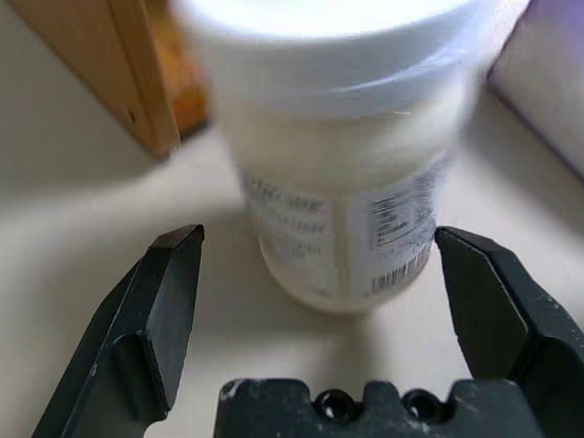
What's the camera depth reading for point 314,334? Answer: About 12.8 centimeters from the camera.
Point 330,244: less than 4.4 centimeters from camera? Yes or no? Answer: No.
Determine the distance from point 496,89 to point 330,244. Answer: I'd say 13.4 centimeters.
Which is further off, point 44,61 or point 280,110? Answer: Point 44,61 is the farther one.
